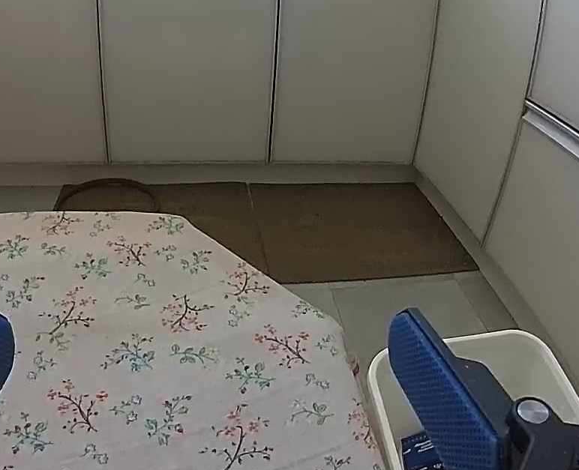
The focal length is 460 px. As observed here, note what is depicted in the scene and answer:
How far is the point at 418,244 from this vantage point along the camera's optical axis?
3.524ft

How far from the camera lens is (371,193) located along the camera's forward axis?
1.247 metres

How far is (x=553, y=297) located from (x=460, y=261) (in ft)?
1.107

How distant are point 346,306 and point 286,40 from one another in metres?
0.594

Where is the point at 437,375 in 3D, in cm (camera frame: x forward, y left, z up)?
(9.5, -3.3, -3.1)

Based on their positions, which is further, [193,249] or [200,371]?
[193,249]

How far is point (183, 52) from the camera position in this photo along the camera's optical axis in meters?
0.956

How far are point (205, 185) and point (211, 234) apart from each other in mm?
218

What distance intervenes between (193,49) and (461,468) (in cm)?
102.0

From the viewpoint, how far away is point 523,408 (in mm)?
78

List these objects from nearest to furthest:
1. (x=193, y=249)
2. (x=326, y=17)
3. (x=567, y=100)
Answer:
(x=193, y=249) → (x=567, y=100) → (x=326, y=17)

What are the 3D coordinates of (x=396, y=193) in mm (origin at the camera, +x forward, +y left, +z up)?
(1253, -296, 108)

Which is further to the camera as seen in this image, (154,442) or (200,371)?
(200,371)

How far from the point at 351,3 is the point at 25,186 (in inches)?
37.63

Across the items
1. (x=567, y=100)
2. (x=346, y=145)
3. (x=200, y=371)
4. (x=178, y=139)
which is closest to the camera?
(x=200, y=371)

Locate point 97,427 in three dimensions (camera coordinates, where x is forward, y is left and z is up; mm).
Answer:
(336, 150, -164)

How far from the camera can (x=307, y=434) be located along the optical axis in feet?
1.191

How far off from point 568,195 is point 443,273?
376 millimetres

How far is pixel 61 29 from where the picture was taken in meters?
0.863

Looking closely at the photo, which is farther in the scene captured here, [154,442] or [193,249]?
[193,249]

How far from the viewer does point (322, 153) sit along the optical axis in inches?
46.38

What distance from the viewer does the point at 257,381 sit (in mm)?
405

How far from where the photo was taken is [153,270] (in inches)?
19.91
